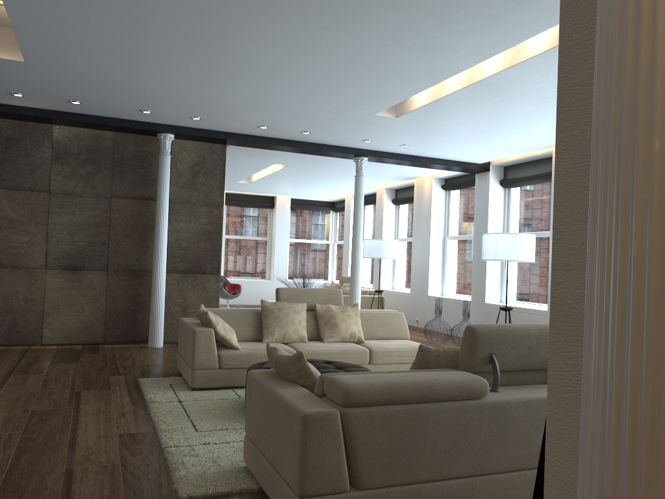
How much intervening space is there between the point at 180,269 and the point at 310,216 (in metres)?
8.59

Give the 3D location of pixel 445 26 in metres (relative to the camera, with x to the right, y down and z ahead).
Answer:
(0.82, -1.63, 4.21)

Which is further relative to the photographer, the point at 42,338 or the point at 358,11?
the point at 42,338

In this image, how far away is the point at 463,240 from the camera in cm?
1089

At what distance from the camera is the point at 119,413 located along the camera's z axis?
4.49 m

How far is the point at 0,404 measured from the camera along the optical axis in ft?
15.1

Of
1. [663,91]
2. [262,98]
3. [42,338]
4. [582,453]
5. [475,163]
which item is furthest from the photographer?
[475,163]

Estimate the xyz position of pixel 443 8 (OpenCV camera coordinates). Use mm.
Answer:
(750, -1635, 3902)

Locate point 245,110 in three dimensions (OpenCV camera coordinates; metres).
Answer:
(-1.02, -1.64, 6.80)

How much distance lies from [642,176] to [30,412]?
4.69 m

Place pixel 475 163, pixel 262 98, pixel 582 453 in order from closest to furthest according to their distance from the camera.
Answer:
pixel 582 453
pixel 262 98
pixel 475 163

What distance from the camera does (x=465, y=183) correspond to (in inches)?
421

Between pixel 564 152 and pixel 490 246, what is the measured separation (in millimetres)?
6372

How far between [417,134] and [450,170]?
230 centimetres

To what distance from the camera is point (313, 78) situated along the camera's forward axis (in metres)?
5.51

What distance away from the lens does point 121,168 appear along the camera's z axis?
7892 millimetres

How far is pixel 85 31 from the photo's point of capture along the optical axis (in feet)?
15.0

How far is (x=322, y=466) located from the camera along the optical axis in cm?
254

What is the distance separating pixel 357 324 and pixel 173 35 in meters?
3.43

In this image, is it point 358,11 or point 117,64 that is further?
point 117,64

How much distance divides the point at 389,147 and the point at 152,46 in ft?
14.7

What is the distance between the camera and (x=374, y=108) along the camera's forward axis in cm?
650

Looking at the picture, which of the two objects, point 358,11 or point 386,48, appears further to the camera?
point 386,48
